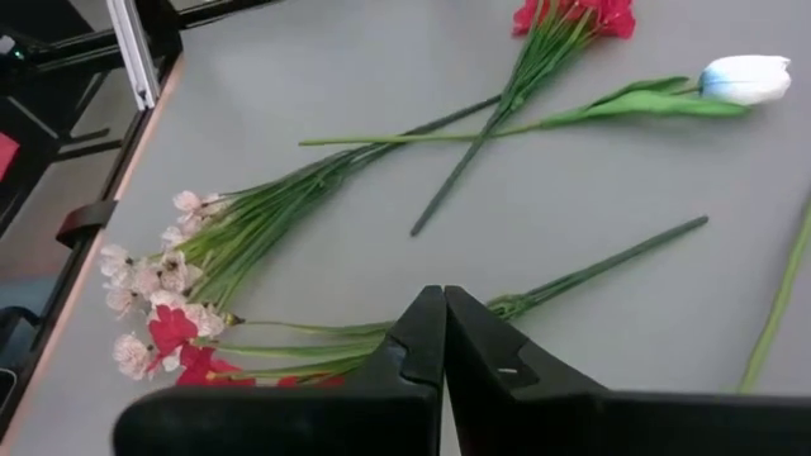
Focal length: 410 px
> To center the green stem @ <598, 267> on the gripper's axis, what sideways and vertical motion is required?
right 3.8in, down 1.8in
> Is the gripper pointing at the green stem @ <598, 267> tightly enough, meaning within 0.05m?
no
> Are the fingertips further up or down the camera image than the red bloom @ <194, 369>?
up
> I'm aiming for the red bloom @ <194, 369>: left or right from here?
left
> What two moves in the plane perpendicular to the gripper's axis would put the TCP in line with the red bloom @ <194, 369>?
left 4.4in, down 2.9in
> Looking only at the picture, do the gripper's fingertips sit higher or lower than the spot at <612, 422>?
higher
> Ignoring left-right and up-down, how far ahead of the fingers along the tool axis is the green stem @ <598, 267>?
roughly 4.4in
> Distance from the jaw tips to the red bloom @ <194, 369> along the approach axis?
roughly 2.4in
